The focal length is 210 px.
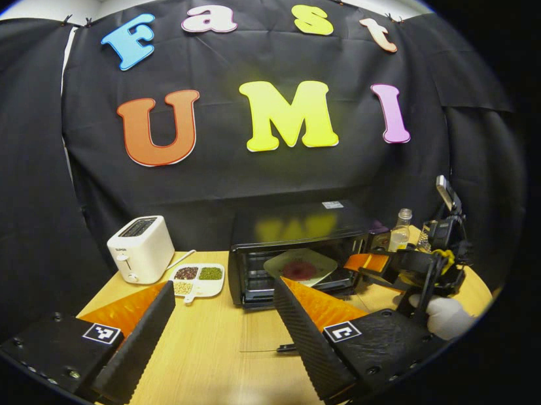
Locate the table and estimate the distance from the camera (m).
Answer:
[214,355], 0.278 m

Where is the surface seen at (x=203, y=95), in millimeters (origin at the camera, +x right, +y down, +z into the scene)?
(-201, -401, 575)

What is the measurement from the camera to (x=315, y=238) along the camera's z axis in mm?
369

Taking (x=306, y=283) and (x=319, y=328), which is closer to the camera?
(x=319, y=328)

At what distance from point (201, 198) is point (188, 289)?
0.334 metres

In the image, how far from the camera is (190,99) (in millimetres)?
566

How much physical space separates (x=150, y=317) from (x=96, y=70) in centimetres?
91.6

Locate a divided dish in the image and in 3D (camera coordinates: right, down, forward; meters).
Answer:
(197, 279), at (-0.174, 0.226, 0.474)

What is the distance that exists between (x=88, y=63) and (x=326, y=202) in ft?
3.414

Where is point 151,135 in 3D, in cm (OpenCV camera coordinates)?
(-37.8, -25.2, 56.6)

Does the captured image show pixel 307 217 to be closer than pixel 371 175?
Yes

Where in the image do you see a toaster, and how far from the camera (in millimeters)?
(139, 248), 398 millimeters

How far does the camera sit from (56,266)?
37.2 cm

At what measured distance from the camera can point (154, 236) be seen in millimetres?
467

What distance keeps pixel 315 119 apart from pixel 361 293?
24.13 inches

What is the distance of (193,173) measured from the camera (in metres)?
0.629

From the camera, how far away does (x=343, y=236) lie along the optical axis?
366 millimetres

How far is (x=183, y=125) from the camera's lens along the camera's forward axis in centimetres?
58.3

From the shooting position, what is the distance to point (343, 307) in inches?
4.12

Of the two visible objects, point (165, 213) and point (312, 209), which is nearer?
point (312, 209)

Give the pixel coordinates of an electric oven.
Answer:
(296,250)
